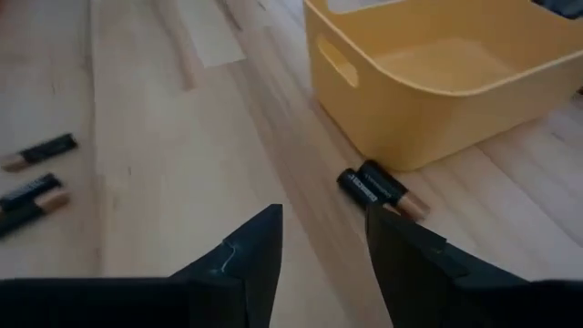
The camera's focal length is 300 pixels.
[INFO] lateral and vertical gripper move to the yellow bin at pixel (438,71): 12 cm right, then 4 cm up
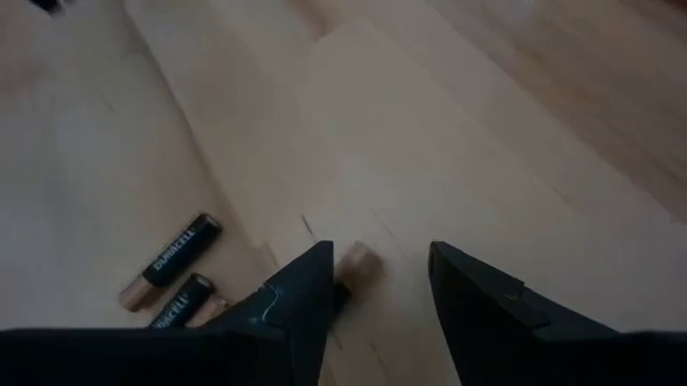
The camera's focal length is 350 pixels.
[INFO] lateral and vertical gripper move to the battery at pixel (196,290): 6 cm left, then 2 cm down
